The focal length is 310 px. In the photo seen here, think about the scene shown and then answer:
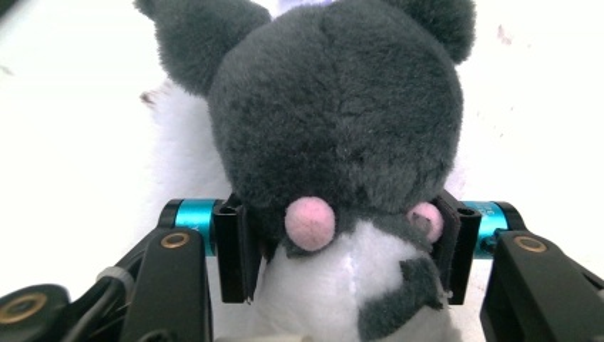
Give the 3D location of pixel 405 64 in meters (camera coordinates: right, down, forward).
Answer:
(0.022, -0.022, 0.065)

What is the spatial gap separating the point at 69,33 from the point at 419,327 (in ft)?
0.526

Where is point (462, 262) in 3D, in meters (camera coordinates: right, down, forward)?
(0.040, 0.023, 0.077)

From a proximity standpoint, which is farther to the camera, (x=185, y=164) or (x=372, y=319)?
(x=185, y=164)

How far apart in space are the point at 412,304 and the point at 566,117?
0.367 ft

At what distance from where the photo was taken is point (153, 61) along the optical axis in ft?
0.405

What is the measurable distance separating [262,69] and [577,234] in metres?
0.133

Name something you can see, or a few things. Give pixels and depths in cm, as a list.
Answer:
- small plush toy (335, 134): 6.6 cm

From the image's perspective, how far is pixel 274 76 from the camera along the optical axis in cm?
6.6

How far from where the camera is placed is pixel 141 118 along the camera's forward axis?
0.397 ft

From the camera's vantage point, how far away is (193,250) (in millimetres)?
65

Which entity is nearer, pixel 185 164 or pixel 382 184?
pixel 382 184

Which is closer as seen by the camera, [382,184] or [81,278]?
[382,184]

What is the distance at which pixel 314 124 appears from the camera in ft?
0.216

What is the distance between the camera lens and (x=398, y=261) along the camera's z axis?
0.221ft

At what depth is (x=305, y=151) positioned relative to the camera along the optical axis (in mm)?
67

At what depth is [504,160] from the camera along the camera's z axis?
0.121 m

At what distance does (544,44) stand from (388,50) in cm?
10.5
